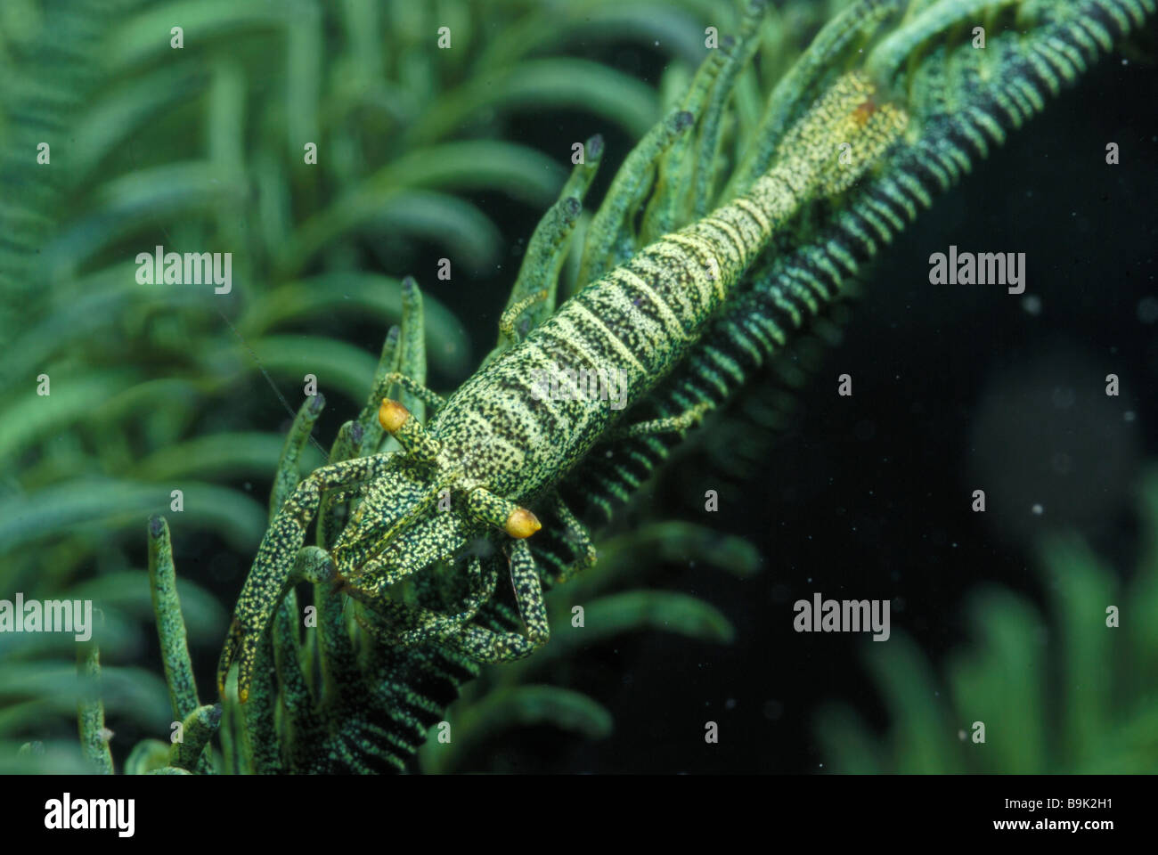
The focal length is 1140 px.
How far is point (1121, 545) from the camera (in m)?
0.04
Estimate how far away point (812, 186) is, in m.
0.03
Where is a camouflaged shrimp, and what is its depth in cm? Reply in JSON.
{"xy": [533, 428], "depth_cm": 2.9}
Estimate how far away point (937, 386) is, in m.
0.04
